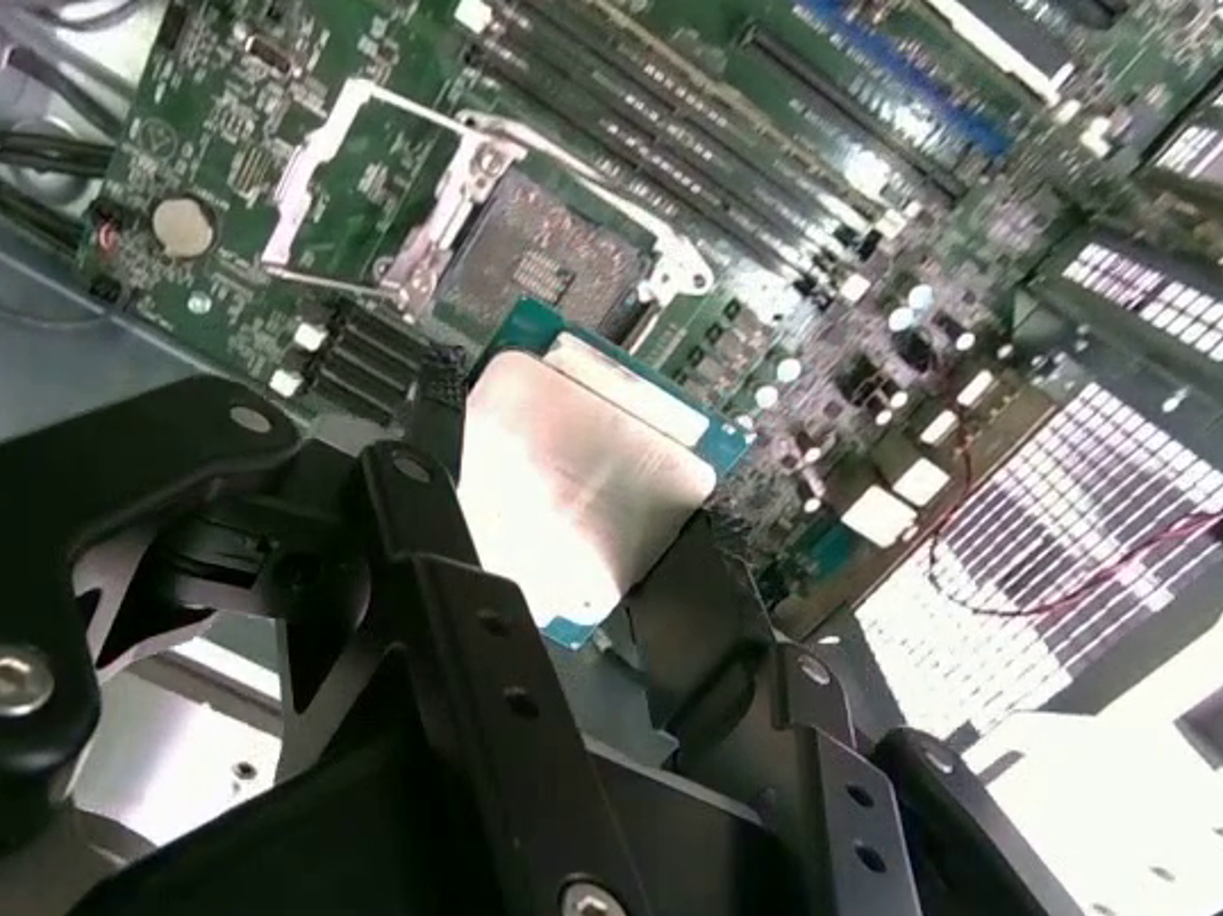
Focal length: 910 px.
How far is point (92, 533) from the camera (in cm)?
8.0
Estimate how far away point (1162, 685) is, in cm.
21.2
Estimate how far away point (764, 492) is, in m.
0.358
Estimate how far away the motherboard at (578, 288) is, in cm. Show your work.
Real size ≈ 32.6 cm
Edges: (89, 288), (1017, 288)
Size in pixels = 1017 − 89 = 928 px
Depth = focal length × real size ÷ size in pixels = 910 × 32.6 ÷ 928 = 32.0 cm
